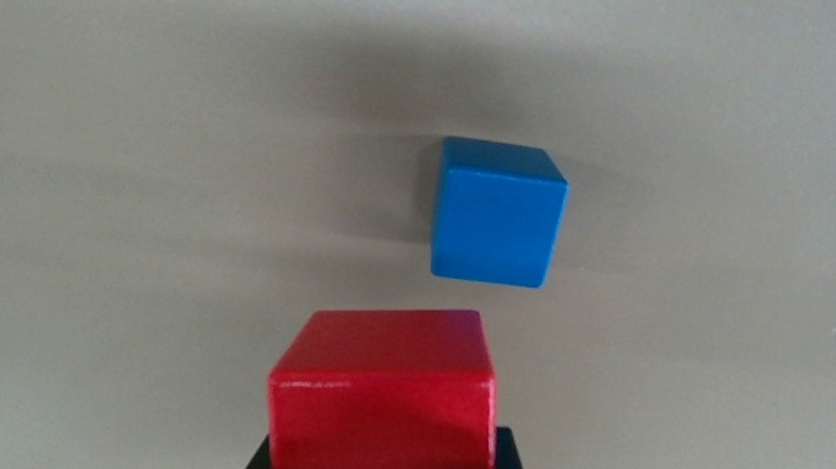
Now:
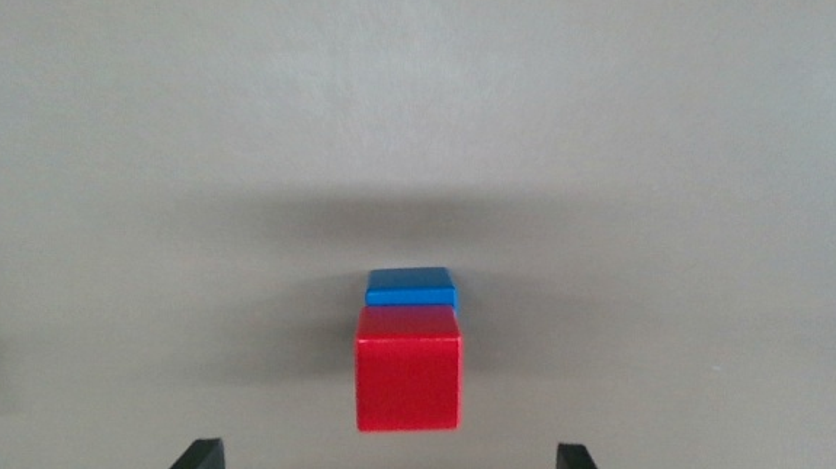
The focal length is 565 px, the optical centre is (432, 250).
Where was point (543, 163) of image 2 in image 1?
[709, 29]
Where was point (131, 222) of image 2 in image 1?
[139, 19]
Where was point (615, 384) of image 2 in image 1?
[711, 325]
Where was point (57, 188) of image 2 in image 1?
out of view
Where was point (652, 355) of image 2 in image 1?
[765, 300]
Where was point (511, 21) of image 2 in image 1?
out of view
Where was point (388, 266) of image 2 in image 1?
[472, 136]
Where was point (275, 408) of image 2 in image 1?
[301, 287]
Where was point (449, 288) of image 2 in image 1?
[559, 180]
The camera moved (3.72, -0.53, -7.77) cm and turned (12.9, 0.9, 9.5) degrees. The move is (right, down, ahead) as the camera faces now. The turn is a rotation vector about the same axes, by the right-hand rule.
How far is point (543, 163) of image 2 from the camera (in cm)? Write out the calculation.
Match in image 1: (709, 29)
Lens distortion: small
Corrected for the turn = (709, 29) rotated by (-12.9, -0.9, -9.5) degrees = (653, 128)
Shift in x = 653 - 543 = 110 px
Pixels from centre = 653 - 432 = 221 px
Depth = (focal length * move right - pixels from centre * move ahead) / shift = (565 * 3.72 - 221 * (-7.77)) / 110 = (2101.8 - (-1717.17)) / 110 = 3818.97 / 110 = 34.7 cm
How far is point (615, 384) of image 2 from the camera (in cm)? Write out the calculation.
Match in image 1: (711, 325)
Lens distortion: small
Corrected for the turn = (711, 325) rotated by (-12.9, -0.9, -9.5) degrees = (733, 409)
Shift in x = 733 - 615 = 118 px
Pixels from centre = 733 - 432 = 301 px
Depth = (focal length * move right - pixels from centre * move ahead) / shift = (565 * 3.72 - 301 * (-7.77)) / 118 = (2101.8 - (-2338.77)) / 118 = 4440.57 / 118 = 37.6 cm
